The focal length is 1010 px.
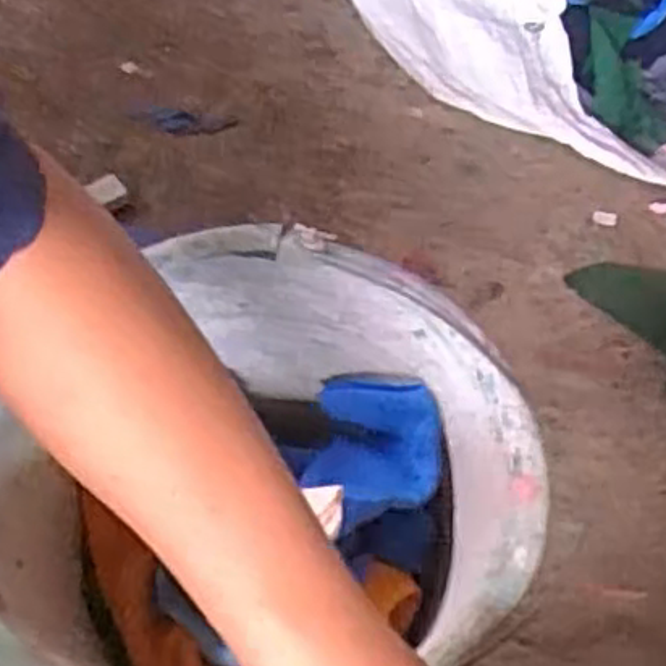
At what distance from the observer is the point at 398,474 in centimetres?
53.7

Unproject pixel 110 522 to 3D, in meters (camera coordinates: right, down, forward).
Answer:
(-0.108, 0.090, 0.513)

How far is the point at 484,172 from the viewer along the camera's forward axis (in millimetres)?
764

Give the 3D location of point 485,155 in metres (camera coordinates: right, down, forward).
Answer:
(0.119, -0.138, 0.771)

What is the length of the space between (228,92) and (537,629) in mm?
472

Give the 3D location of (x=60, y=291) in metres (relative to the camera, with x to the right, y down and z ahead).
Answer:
(-0.079, -0.013, 0.296)

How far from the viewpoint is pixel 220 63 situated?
83.9 centimetres

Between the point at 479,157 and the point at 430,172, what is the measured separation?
4.3 cm

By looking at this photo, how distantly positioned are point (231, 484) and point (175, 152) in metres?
0.514

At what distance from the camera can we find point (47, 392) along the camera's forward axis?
305 millimetres

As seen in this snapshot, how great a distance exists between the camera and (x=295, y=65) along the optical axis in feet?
2.736

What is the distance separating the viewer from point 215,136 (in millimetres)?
778

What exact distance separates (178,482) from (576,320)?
0.433m

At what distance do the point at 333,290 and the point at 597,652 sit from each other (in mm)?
245

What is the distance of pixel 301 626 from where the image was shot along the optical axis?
331 millimetres

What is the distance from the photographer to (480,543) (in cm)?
45.2

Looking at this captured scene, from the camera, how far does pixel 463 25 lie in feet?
2.527
